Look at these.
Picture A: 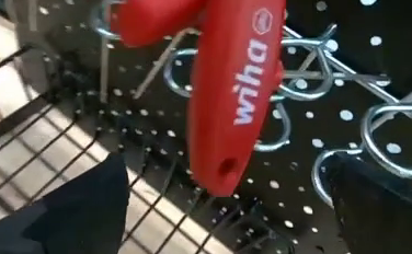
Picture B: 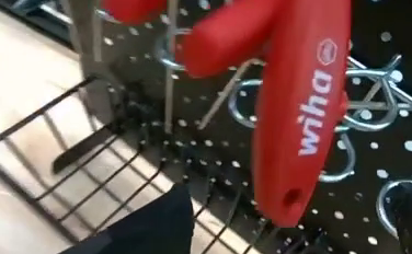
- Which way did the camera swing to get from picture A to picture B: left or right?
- left
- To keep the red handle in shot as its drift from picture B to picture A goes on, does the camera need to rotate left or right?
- left
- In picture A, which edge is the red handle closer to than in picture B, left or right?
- left
